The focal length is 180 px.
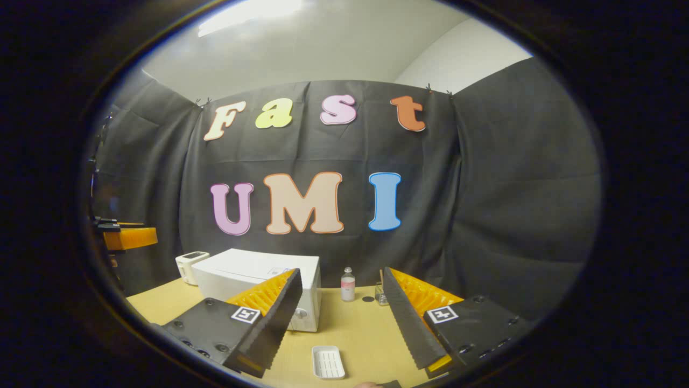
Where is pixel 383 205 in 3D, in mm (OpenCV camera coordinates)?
(185, 40, 823)

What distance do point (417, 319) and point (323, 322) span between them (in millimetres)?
640

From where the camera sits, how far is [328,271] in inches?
30.98

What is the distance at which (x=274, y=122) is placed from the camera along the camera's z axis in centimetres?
82.2

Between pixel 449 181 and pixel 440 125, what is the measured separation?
386 millimetres

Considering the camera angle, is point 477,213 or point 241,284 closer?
point 241,284

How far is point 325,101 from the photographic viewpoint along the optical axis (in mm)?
859

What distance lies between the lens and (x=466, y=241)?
2.287ft

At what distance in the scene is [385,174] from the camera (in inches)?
32.82

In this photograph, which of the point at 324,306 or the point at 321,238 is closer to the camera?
the point at 324,306

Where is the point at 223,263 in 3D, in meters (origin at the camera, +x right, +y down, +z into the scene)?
(-0.447, 0.274, 0.471)

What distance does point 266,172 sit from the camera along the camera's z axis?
79.4 centimetres

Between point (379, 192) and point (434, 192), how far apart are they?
0.970 feet

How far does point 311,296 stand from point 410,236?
59.8cm

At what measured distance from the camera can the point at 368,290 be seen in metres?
0.760

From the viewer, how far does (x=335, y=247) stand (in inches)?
31.33

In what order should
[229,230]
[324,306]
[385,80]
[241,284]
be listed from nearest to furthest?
[241,284]
[324,306]
[229,230]
[385,80]

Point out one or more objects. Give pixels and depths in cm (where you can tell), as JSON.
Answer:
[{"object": "small bottle", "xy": [348, 284], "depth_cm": 65.2}, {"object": "table", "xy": [354, 328]}, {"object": "white tray", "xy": [328, 361]}]
